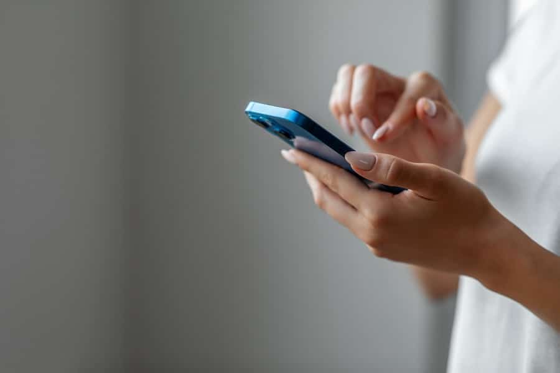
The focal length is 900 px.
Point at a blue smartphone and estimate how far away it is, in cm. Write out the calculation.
Location: (306, 137)
Edge pixels: (249, 102), (402, 191)
Size in the image = sqrt((402 - 249)^2 + (191 - 102)^2) = 177 px
Physical size ≈ 11.8 cm
Distance = focal length * physical size / size in the image = 900 * 11.8 / 177 = 60.0 cm
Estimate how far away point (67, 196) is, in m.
0.857
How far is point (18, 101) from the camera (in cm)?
74.0
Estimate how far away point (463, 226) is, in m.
0.634
